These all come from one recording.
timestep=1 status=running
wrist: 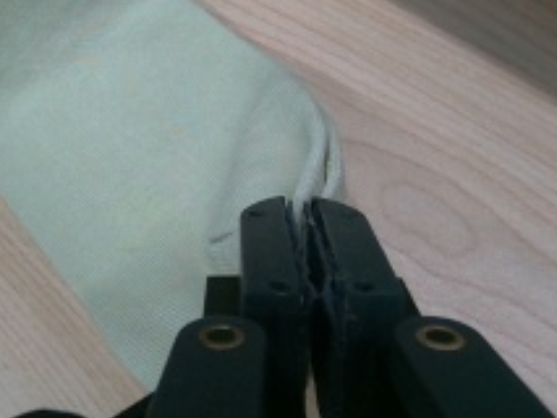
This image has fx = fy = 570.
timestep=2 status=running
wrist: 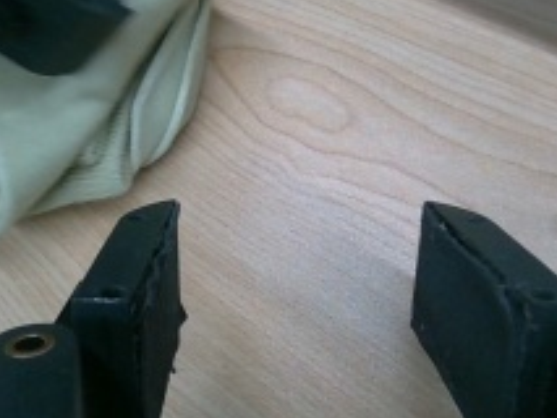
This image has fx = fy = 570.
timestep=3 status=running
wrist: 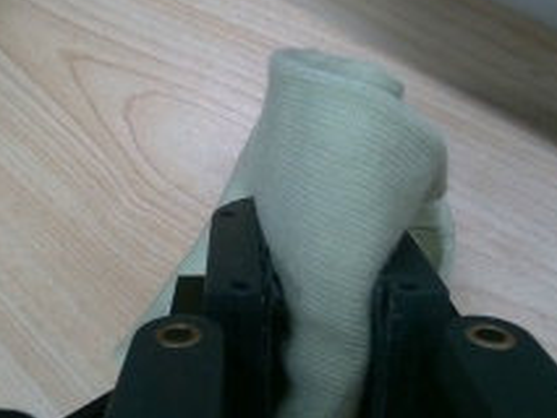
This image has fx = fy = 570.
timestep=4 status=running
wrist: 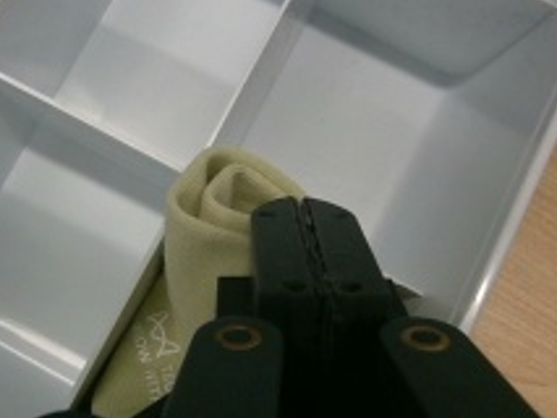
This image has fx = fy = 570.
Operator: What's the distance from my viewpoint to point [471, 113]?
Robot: 6.6in
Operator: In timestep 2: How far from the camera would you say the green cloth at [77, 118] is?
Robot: 5.2in
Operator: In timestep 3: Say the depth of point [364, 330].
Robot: 3.1in
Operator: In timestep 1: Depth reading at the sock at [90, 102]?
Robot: 5.6in
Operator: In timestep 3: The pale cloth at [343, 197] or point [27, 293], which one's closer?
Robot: the pale cloth at [343, 197]
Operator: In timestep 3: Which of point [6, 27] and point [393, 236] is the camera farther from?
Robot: point [6, 27]
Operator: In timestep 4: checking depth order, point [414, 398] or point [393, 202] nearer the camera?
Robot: point [414, 398]
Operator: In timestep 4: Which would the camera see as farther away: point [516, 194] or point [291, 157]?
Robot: point [291, 157]
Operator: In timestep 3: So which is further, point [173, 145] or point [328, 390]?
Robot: point [173, 145]
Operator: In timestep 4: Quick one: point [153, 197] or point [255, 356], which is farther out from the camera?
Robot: point [153, 197]
